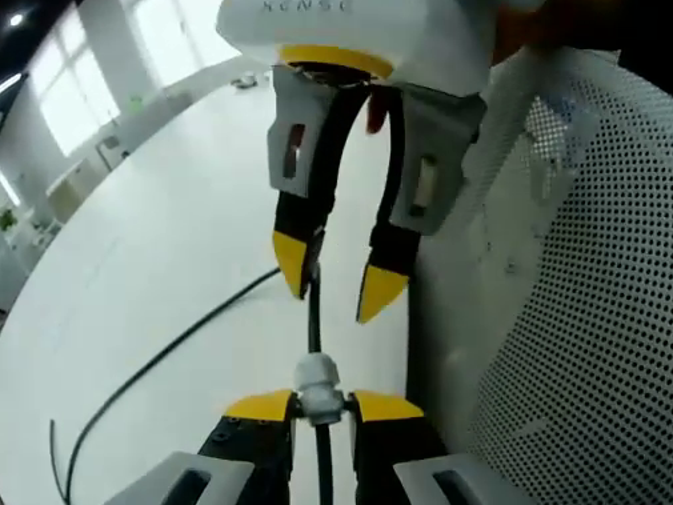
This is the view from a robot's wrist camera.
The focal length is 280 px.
the depth at the spot at pixel (x=79, y=276) (centimeters)? 41.8 cm.
the depth at the spot at pixel (x=431, y=309) (centimeters)? 25.1 cm.
the depth at the spot at pixel (x=364, y=340) (centimeters)? 23.7 cm.
the depth at the spot at pixel (x=157, y=163) (centimeters)? 73.3 cm.
the depth at the spot at pixel (x=152, y=352) (centimeters)? 26.4 cm.
the depth at the spot at pixel (x=268, y=315) (centimeters)? 27.5 cm.
